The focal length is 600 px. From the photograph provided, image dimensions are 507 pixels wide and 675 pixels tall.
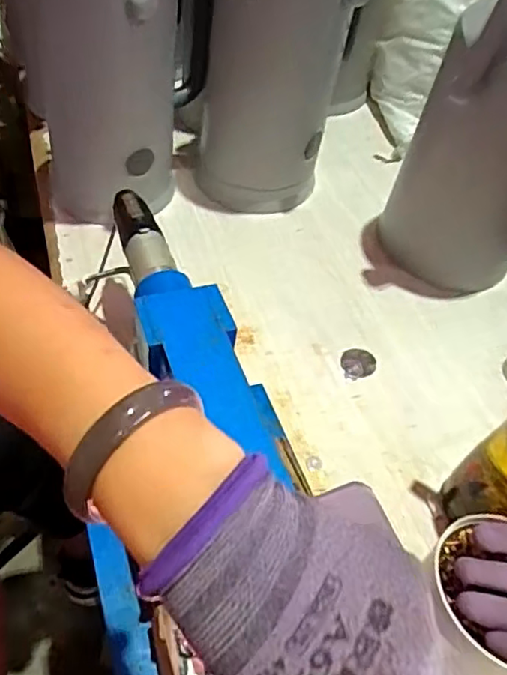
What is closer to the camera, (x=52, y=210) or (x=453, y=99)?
(x=453, y=99)

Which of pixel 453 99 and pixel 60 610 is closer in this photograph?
pixel 453 99

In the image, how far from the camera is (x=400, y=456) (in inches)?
24.12

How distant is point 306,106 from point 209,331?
1.295 ft

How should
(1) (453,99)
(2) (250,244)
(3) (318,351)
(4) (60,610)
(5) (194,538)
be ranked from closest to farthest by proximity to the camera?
1. (5) (194,538)
2. (1) (453,99)
3. (3) (318,351)
4. (2) (250,244)
5. (4) (60,610)

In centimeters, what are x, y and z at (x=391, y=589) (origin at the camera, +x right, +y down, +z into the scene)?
(4.3, 8.1, 20.6)

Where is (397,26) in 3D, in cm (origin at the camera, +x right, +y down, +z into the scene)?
(21.3, -47.2, 91.3)

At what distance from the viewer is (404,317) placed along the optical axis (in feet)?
2.412

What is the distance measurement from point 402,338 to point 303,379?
5.33 inches

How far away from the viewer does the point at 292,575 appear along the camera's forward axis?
0.663 ft

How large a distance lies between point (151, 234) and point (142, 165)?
0.194 m

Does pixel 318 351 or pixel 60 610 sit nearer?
pixel 318 351

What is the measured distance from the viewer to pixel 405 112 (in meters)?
0.946

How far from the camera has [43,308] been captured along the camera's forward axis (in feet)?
0.899

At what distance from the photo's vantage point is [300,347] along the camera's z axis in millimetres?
678

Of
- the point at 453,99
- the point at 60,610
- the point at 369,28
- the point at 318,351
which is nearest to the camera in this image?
the point at 453,99

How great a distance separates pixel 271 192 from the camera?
801mm

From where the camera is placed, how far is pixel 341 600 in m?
0.199

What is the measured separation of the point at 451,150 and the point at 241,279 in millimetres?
267

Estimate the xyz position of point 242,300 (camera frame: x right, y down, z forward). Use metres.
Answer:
(-0.016, -0.045, 0.703)

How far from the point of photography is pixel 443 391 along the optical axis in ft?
2.186

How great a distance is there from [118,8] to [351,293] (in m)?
0.411

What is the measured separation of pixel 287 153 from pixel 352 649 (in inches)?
26.21
